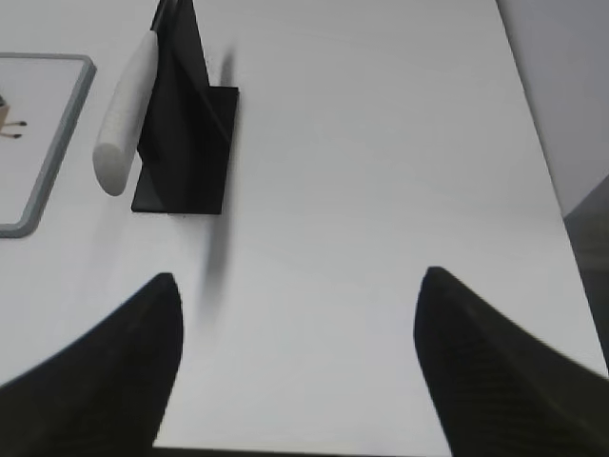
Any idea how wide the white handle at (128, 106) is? Around 2.3cm across.
